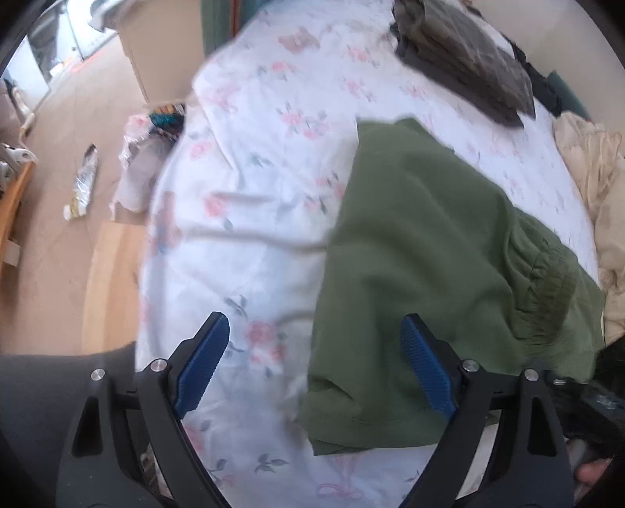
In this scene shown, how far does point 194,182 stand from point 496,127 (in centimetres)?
47.0

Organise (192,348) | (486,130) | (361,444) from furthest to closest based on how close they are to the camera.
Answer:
1. (486,130)
2. (361,444)
3. (192,348)

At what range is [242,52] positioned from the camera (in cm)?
20.8

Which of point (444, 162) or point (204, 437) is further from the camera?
point (444, 162)

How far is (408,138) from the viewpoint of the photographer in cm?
17.2

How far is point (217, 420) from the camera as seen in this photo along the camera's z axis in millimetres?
117

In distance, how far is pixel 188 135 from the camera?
0.170 meters

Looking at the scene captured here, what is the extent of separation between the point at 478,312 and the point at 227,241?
0.181 metres

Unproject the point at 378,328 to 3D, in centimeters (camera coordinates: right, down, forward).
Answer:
(3.7, 4.3, 12.7)

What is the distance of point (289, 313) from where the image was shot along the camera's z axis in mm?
146

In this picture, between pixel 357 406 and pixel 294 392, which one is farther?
pixel 294 392

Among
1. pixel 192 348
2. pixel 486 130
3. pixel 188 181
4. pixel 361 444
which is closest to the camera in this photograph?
pixel 192 348

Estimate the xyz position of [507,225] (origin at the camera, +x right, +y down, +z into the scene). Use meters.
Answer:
(0.168, -0.024, 0.157)

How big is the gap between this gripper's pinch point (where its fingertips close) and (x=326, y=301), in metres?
0.011

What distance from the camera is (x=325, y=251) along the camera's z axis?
163 millimetres

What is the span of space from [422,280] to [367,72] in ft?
0.898

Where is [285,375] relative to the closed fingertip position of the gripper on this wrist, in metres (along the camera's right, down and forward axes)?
(-0.017, 0.041, 0.004)

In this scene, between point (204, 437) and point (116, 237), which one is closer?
point (204, 437)

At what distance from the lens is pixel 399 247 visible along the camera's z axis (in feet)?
0.465

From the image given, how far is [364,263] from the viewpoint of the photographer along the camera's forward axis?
0.138 metres

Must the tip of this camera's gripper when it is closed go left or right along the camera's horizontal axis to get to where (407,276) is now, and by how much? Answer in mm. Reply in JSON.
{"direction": "right", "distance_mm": 58}

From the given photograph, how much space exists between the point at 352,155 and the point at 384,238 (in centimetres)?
9.2

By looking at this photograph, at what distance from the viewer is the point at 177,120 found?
465mm

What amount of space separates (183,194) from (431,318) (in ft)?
0.614

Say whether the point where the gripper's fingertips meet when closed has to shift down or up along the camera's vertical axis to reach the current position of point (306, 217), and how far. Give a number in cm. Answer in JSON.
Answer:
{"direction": "up", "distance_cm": 5.9}

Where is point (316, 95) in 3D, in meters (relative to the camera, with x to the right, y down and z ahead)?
(0.003, -0.161, 0.209)

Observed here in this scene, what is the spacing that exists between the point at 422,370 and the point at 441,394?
0.020 meters
